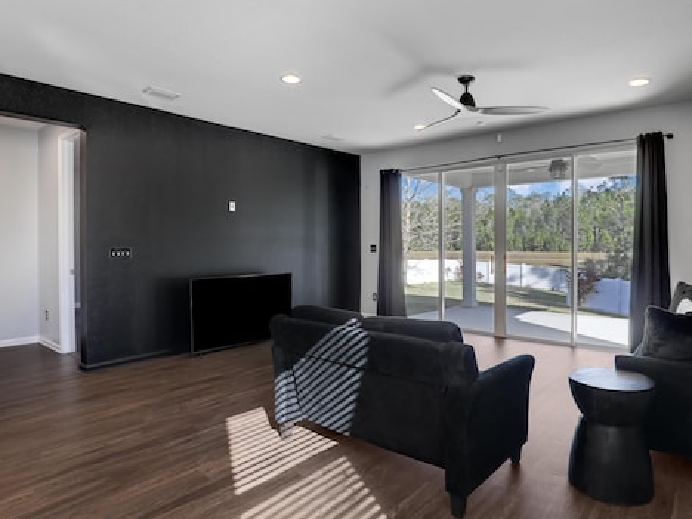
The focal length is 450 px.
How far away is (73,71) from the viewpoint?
3884 millimetres

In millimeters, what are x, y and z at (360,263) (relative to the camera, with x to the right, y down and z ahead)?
(255, 65, 7732)

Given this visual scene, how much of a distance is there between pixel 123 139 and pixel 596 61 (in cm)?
460

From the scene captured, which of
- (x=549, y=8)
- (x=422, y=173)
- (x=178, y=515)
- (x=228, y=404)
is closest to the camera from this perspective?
(x=178, y=515)

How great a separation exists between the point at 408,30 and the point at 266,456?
9.58 feet

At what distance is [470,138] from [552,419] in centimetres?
414

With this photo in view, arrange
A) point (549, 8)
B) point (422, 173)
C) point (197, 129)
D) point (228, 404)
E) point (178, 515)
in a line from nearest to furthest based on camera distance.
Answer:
point (178, 515) → point (549, 8) → point (228, 404) → point (197, 129) → point (422, 173)

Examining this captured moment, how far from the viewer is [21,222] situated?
580cm

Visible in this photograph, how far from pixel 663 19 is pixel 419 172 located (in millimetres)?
4195

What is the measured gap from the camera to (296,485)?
2435 mm

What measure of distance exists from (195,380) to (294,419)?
164cm

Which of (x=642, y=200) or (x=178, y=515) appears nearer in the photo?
(x=178, y=515)

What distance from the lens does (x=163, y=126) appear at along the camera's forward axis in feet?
16.8

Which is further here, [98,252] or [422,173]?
[422,173]

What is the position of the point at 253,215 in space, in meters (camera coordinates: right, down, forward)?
(-1.25, -0.61, 6.12)

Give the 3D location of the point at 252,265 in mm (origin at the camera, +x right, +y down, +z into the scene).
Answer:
(-1263, 69, 6125)

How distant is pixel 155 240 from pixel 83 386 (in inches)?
65.5

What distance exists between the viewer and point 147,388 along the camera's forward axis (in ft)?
13.5

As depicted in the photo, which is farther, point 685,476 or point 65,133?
point 65,133

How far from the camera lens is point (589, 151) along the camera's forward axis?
517cm

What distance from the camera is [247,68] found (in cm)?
377

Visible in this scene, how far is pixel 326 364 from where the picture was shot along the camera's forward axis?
2728 mm

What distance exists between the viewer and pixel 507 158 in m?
5.80
